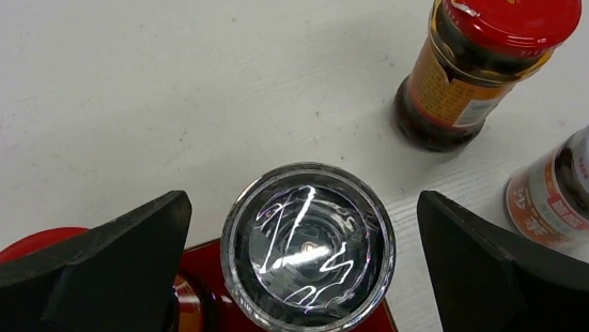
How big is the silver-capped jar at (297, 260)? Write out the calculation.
Real size ≈ 6.3 cm
Edge pixels: (245, 313), (370, 188)
Apparent size = √((370 - 245)² + (313 - 188)²) = 177 px
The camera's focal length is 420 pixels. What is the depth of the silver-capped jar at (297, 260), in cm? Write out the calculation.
Depth = focal length × real size / apparent size = 420 × 6.3 / 177 = 14.9 cm
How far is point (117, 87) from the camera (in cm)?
32.0
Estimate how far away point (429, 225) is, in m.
0.137
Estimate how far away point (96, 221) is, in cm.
28.1
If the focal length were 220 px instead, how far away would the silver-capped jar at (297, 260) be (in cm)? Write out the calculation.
Depth = focal length × real size / apparent size = 220 × 6.3 / 177 = 7.8 cm
